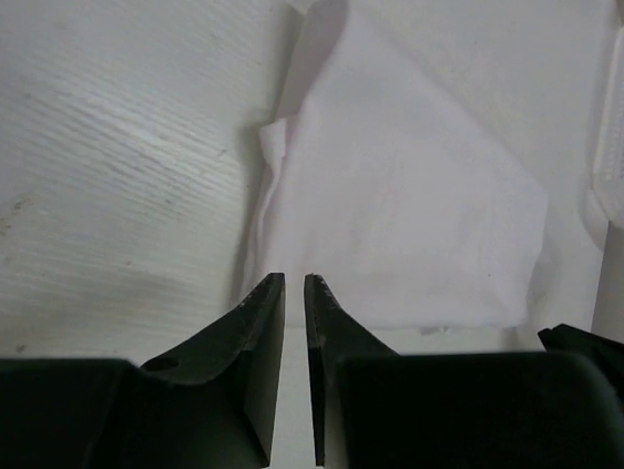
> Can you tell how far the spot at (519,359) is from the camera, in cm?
about 3.4 cm
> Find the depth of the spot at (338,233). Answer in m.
about 0.238 m
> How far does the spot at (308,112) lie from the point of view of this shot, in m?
about 0.213 m
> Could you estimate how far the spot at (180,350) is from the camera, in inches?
about 3.2 in
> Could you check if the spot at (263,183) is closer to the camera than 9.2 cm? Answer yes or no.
no
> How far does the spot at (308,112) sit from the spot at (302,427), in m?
about 0.165 m
